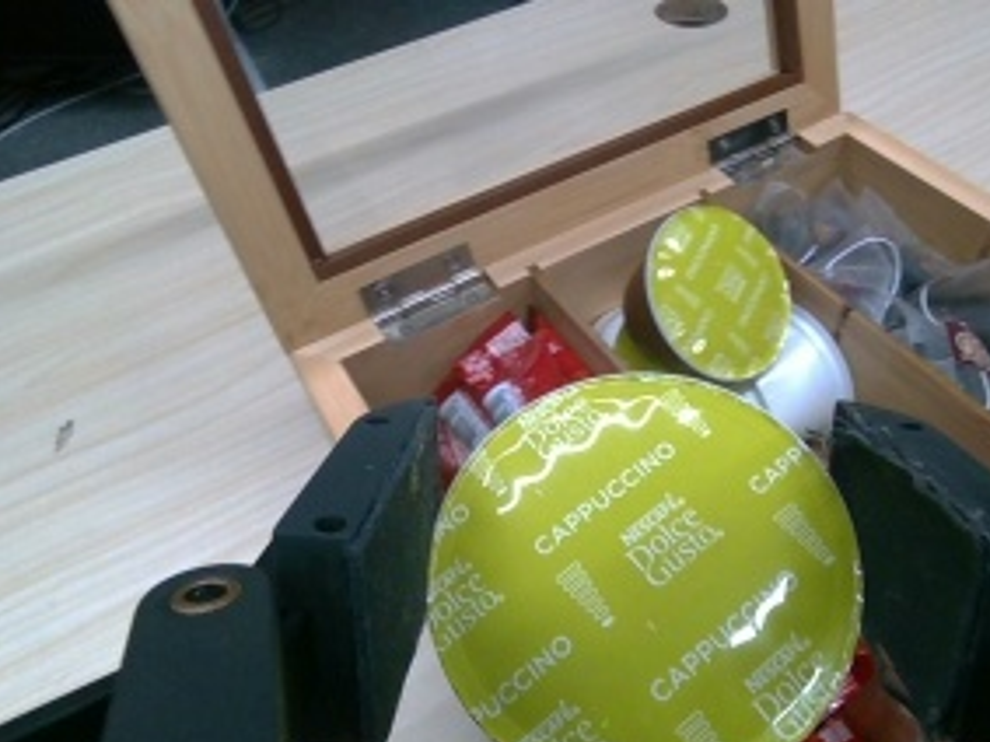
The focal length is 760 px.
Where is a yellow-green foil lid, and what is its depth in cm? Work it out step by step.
Location: (645, 551)
Opposite edges: (432, 588), (858, 588)
Size in pixels = 858 - 432 = 426 px
Physical size ≈ 4.9 cm
Distance = focal length × physical size / size in pixels = 760 × 4.9 / 426 = 8.7 cm
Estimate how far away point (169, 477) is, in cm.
29.3
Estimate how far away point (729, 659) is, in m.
0.081
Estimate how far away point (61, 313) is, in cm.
35.6
